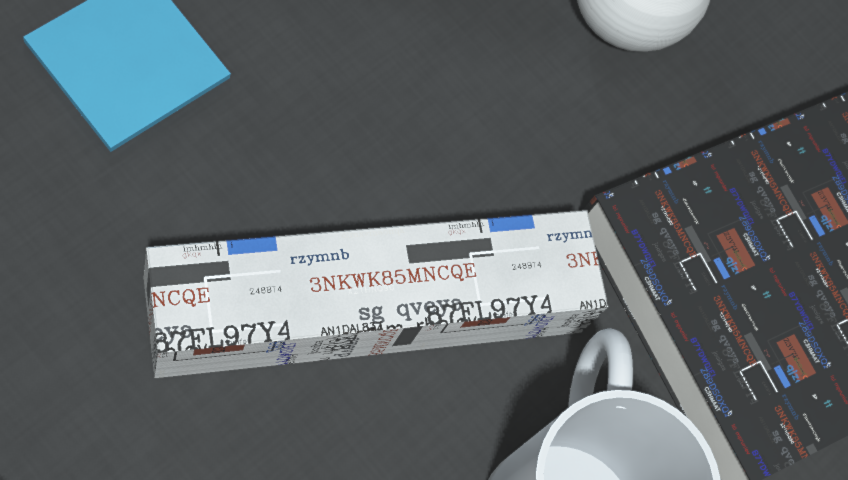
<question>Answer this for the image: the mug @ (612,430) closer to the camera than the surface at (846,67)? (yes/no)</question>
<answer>Yes.</answer>
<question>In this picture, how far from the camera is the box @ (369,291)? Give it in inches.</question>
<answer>Around 23.9 inches.</answer>
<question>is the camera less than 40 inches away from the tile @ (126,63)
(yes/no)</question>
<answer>Yes.</answer>
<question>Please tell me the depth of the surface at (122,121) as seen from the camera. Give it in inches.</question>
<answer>Around 25.5 inches.</answer>
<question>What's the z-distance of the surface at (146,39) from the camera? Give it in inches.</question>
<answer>Around 26.2 inches.</answer>
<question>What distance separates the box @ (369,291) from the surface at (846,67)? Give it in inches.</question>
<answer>Around 12.0 inches.</answer>
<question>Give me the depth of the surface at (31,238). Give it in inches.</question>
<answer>Around 24.6 inches.</answer>
